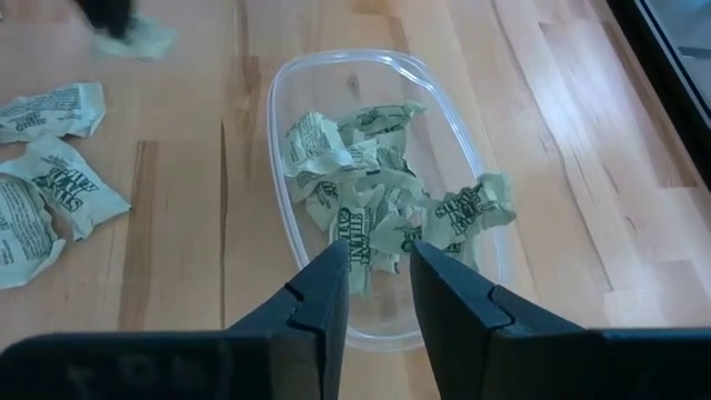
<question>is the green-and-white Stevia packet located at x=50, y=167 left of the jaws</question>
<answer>Yes</answer>
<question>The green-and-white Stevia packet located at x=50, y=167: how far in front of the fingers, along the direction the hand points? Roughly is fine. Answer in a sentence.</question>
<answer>Along the tool axis, the green-and-white Stevia packet located at x=50, y=167 sits beyond the tool tip by 7 cm.</answer>
